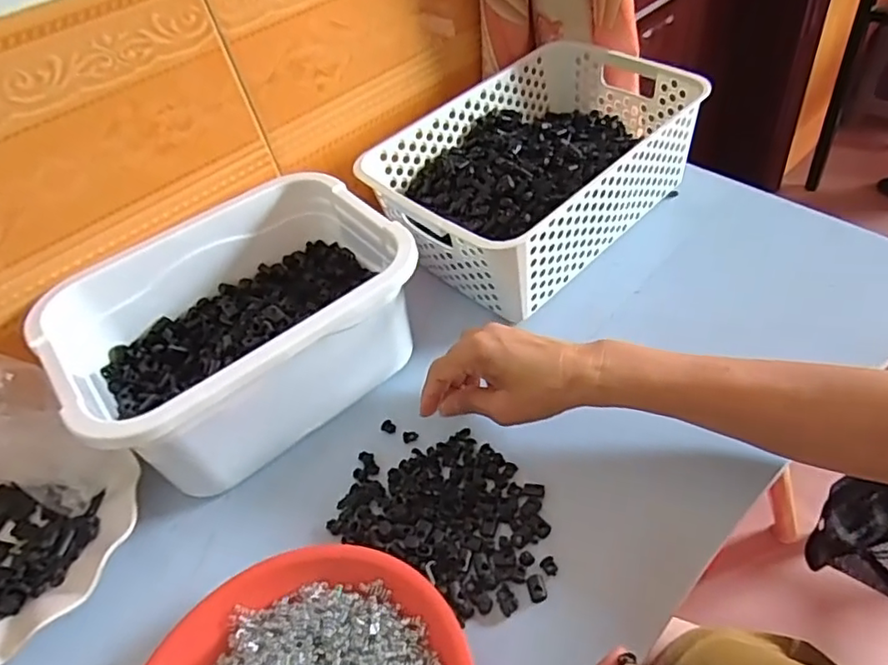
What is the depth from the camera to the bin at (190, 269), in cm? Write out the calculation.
Edge pixels: (64, 423), (416, 246)
Real size across the line of sight ≈ 31.9 cm
Size in the image = √((416 - 64)² + (423 - 246)²) = 394 px
Focal length ≈ 610 px
Depth = focal length · real size / size in the image = 610 · 31.9 / 394 = 49.4 cm
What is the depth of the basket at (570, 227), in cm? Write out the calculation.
Edge pixels: (434, 275), (703, 76)
Real size across the line of sight ≈ 33.8 cm
Size in the image = √((703 - 434)² + (275 - 76)²) = 335 px
Depth = focal length · real size / size in the image = 610 · 33.8 / 335 = 61.5 cm
